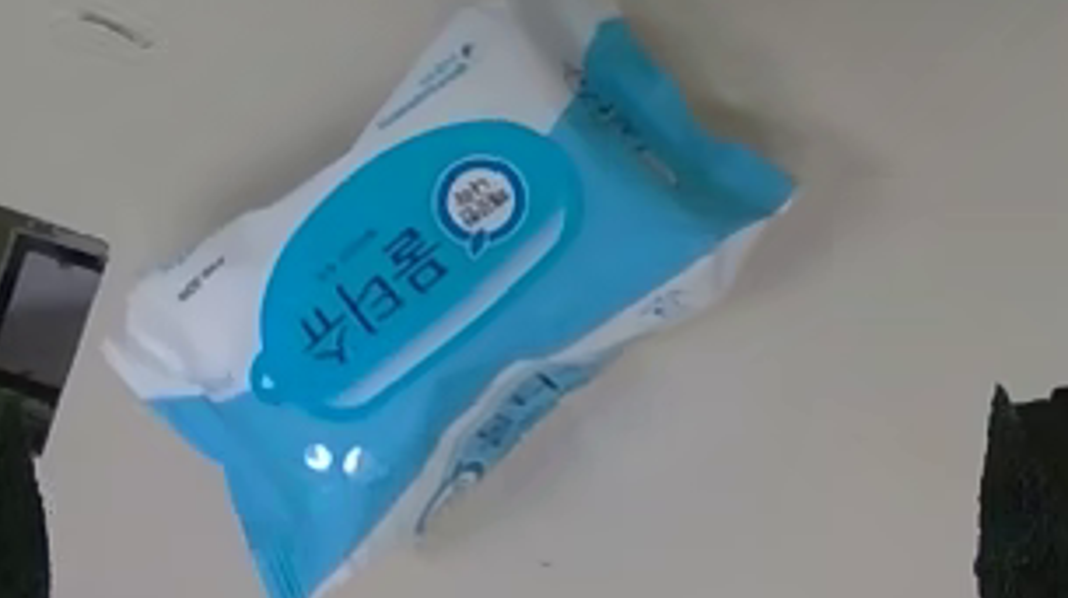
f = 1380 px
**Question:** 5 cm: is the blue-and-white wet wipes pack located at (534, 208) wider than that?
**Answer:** yes

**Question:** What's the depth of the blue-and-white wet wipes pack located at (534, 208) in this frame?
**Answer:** 29 cm

